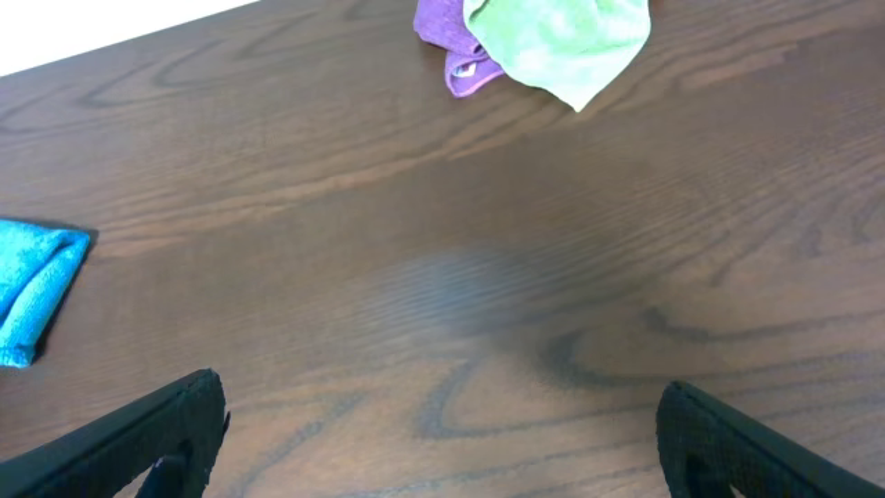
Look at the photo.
1. How much should the end effector move right or left, up or down, and forward or back to get to the cloth located at <563, 43>? Use a full sentence.
The three-part move needed to put the fingertips on the cloth located at <563, 43> is 114 mm right, 71 mm up and 389 mm forward.
